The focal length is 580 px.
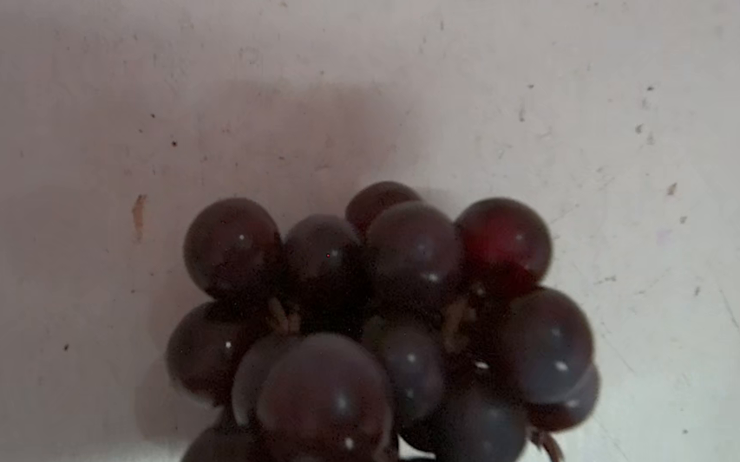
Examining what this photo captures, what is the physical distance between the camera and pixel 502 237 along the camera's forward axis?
0.106 m

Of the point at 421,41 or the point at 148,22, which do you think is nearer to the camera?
the point at 148,22

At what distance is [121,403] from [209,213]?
53 millimetres

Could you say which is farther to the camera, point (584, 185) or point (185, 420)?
point (584, 185)

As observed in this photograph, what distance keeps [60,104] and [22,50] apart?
0.039 feet

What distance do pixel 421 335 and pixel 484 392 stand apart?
16 mm

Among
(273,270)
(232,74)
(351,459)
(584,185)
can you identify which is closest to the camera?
(351,459)

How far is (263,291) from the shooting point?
104 millimetres

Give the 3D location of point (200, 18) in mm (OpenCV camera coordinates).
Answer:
(-37, -43, 123)

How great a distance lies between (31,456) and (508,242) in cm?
10.9

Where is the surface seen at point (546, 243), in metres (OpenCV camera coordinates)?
(0.031, 0.002, 0.109)

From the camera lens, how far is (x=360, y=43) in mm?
137

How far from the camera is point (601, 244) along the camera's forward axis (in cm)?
16.9

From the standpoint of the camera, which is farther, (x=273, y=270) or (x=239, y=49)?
(x=239, y=49)

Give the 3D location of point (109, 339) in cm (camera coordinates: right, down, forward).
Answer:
(-5.8, 2.2, 12.4)

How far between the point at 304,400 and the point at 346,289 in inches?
1.27

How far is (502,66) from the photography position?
0.152 meters

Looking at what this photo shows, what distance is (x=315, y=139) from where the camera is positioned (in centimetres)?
13.6

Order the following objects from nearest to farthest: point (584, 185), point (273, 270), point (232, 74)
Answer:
point (273, 270), point (232, 74), point (584, 185)

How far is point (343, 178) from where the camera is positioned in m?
0.139

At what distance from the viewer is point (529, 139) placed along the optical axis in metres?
0.157

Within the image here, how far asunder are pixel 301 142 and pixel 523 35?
0.209ft

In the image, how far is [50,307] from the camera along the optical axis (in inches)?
4.65
